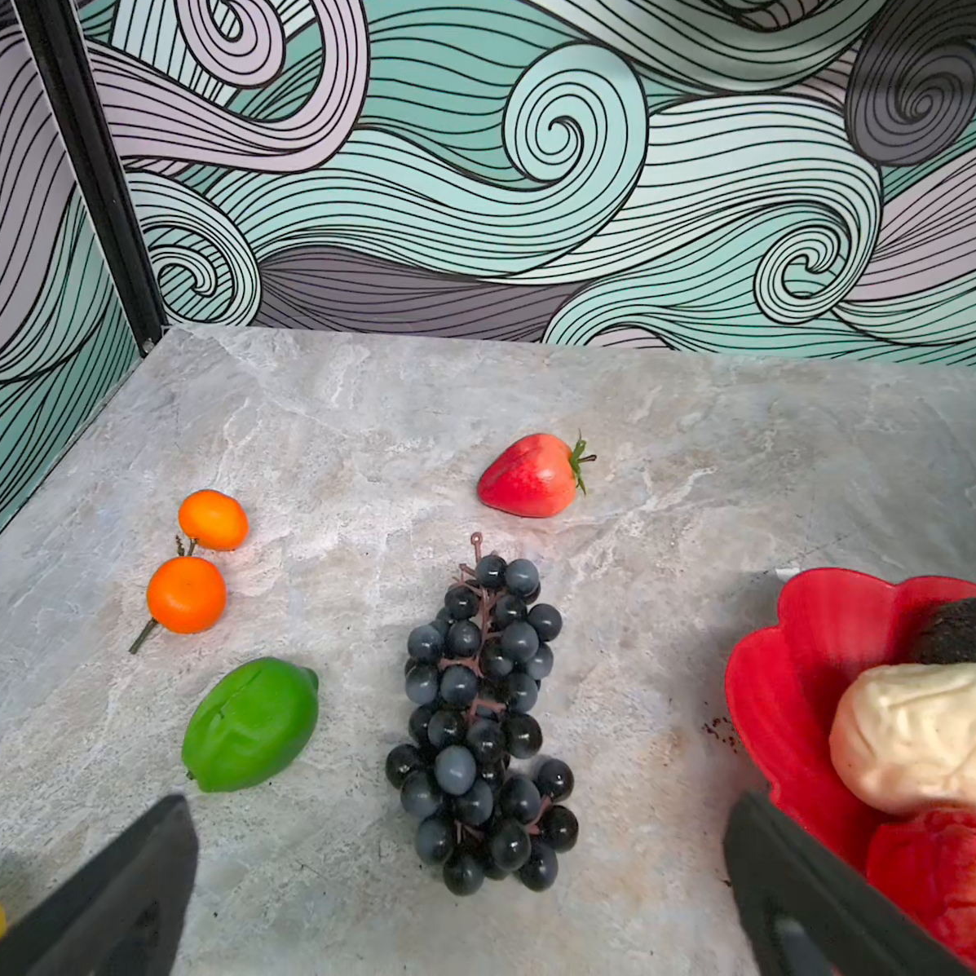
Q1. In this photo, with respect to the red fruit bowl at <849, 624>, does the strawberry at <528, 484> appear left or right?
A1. left

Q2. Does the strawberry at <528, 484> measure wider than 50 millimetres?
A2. Yep.

